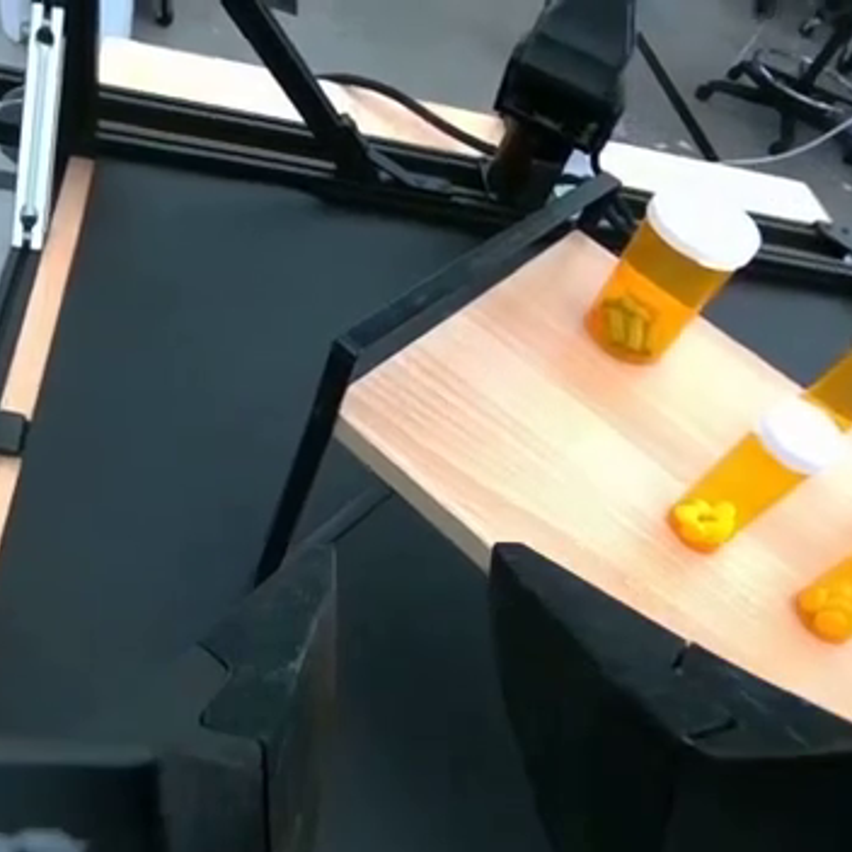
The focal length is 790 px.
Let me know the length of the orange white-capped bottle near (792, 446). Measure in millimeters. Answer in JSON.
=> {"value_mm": 65}
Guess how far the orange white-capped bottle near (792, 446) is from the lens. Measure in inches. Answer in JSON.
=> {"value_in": 9.8}
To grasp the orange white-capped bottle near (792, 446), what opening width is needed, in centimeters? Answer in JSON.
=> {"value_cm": 2.3}
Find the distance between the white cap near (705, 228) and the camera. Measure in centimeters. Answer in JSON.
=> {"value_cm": 30.2}
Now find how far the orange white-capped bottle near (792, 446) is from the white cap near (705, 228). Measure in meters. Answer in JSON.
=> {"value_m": 0.099}
